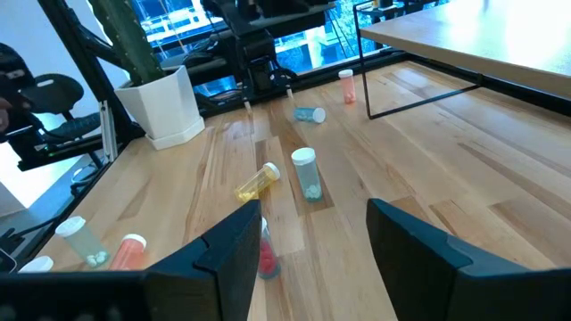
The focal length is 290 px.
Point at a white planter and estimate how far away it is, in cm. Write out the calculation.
Location: (159, 102)
Opposite edges: (151, 83), (173, 145)
Apparent size = √((173 − 151)² + (145 − 83)²) = 66 px
True size ≈ 13.1 cm
Depth = focal length × true size ÷ apparent size = 290 × 13.1 ÷ 66 = 57.6 cm
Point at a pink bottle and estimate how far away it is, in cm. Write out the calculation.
Location: (345, 74)
Opposite edges: (345, 69), (349, 103)
Apparent size = √((349 − 345)² + (103 − 69)²) = 34 px
True size ≈ 6.9 cm
Depth = focal length × true size ÷ apparent size = 290 × 6.9 ÷ 34 = 58.9 cm
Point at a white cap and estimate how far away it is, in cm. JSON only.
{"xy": [74, 223], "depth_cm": 31.9}
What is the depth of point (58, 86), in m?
2.301
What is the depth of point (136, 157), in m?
0.602
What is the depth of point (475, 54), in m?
0.207
